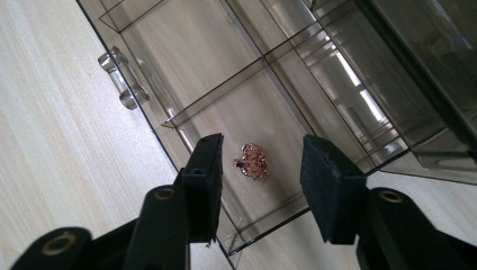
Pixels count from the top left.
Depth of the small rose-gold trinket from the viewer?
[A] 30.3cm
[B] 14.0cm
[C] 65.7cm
[B] 14.0cm
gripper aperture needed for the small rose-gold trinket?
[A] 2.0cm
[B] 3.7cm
[A] 2.0cm
